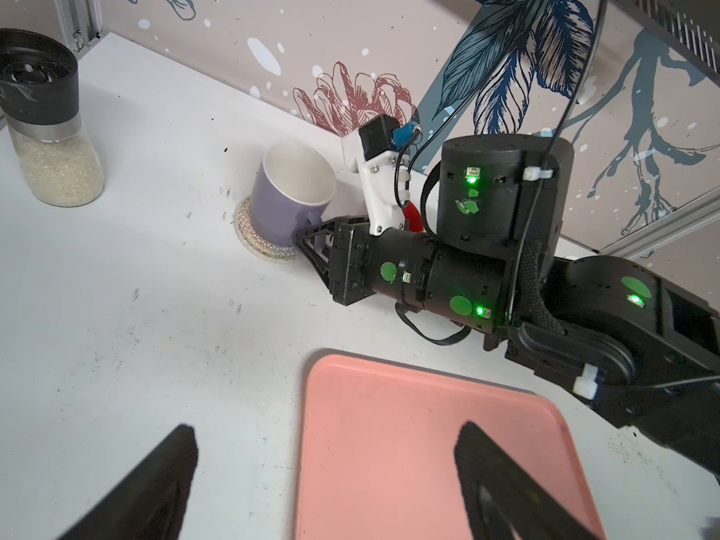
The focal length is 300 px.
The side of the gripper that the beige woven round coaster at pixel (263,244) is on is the left.
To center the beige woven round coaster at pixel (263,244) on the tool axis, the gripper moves 2.9 inches to the left and 2.4 inches down.
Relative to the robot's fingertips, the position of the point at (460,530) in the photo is lower.
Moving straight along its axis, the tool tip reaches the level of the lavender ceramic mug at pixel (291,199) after 9.5 inches.
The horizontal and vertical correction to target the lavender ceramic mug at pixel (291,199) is 1.3 inches to the left and 0.1 inches up.
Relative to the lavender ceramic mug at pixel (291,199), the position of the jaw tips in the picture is lower.
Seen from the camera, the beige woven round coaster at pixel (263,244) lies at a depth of 14.7 inches.
